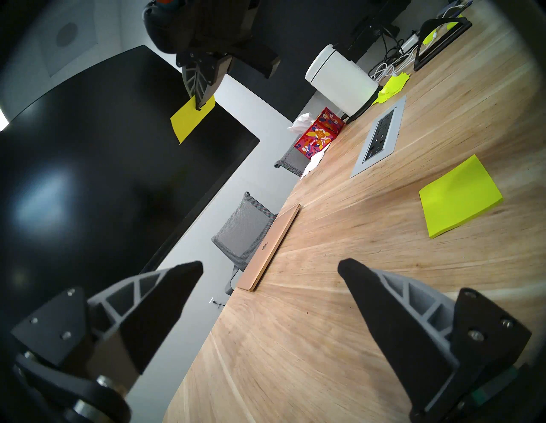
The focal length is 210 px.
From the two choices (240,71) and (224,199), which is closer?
(240,71)

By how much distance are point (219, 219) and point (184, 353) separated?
153.3 centimetres

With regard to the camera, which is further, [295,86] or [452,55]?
[295,86]

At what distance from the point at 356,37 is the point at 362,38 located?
2.9 cm

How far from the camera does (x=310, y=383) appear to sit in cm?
19.6

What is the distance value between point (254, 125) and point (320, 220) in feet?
7.906

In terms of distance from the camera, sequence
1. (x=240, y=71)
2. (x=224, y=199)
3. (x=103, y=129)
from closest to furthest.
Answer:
(x=103, y=129) < (x=240, y=71) < (x=224, y=199)

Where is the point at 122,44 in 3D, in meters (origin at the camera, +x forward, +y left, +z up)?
(1.737, 1.591, 1.763)

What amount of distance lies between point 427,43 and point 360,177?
0.608 m

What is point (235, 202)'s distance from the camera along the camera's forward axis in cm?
255.1

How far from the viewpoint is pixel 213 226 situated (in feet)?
7.982

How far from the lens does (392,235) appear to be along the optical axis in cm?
24.0

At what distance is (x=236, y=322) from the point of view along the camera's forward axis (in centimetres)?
50.4

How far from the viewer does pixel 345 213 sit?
381mm

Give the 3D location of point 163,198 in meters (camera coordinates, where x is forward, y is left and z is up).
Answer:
(0.315, 0.171, 0.018)

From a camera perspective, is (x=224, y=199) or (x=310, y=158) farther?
(x=224, y=199)

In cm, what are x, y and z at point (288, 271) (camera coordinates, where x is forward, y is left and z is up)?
(43.6, -3.5, -13.1)

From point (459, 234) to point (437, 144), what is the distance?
0.168 meters

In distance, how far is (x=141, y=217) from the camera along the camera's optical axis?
0.289 m

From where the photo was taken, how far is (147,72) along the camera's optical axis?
377 millimetres

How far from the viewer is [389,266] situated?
214 millimetres

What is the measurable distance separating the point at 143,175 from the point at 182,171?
0.064 m

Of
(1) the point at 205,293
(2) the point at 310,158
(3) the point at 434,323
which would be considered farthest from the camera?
(1) the point at 205,293
